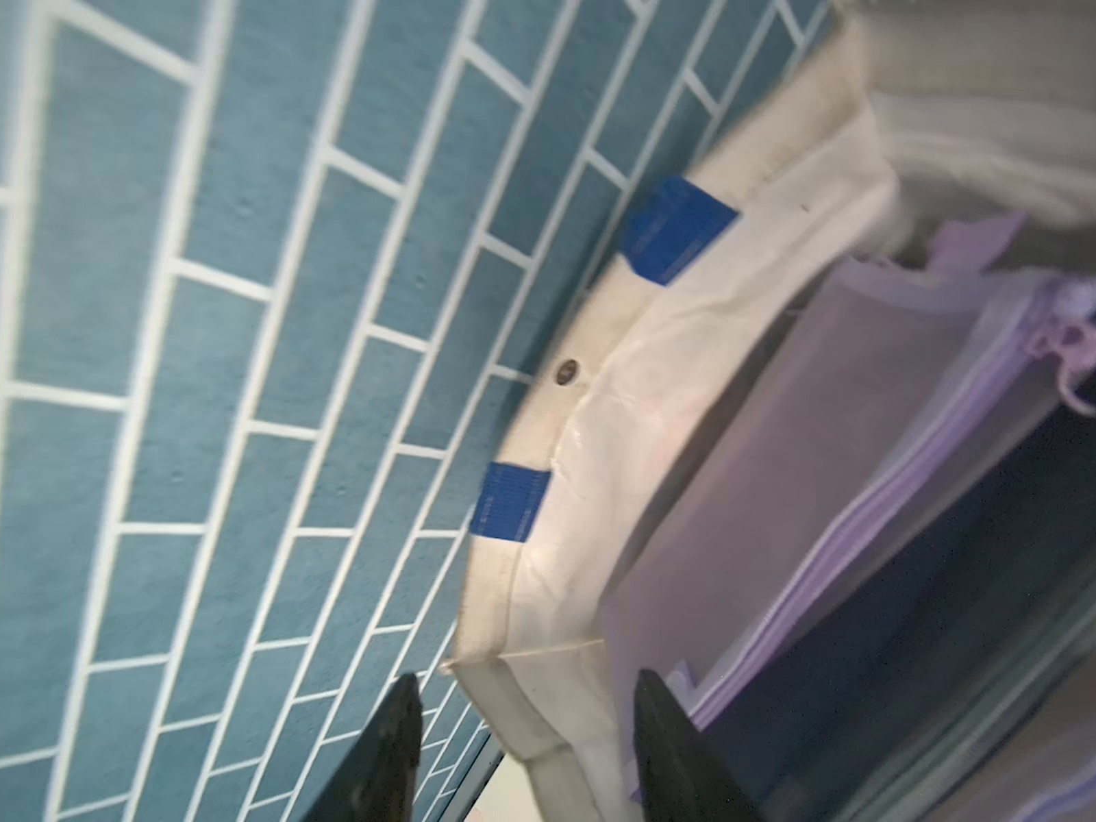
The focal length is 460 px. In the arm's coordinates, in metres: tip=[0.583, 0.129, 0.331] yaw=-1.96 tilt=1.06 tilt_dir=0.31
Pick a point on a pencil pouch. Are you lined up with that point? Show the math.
Pencil pouch: at (777, 464)
Going straight down, the gripper lands at: (766, 633)
Offset right in the image ≈ 0.002 m
Offset up in the image ≈ 0.064 m
Image right, in the arm's axes = (cos(yaw), sin(yaw)) = (cos(-1.96), sin(-1.96)) = (-0.379, -0.925)
Image up, in the arm's axes = (-sin(yaw), cos(yaw)) = (0.925, -0.379)
Move = offset right · image right + offset up · image up = 0.002 · (-0.379, -0.925) + 0.064 · (0.925, -0.379) = (0.058, -0.026) m
Target = tip + move = (0.583, 0.129) + (0.058, -0.026) = (0.641, 0.103) m
Length of the move = √(0.058² + (-0.026)²) = 0.064 m
Lined up (within 0.02 m)? 0.064 ≥ 0.02, so no
